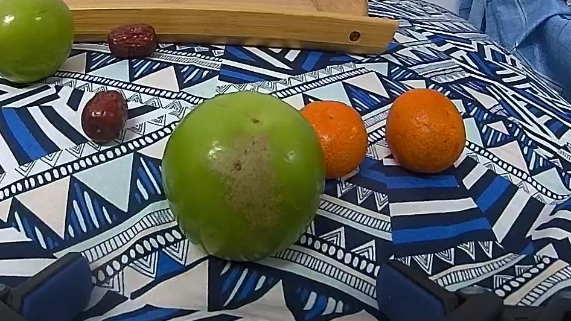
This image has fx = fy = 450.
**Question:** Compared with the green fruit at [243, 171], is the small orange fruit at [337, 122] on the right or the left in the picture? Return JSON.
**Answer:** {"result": "right"}

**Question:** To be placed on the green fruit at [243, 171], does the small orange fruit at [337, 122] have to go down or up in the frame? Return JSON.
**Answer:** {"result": "down"}

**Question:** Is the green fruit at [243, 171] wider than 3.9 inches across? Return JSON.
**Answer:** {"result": false}

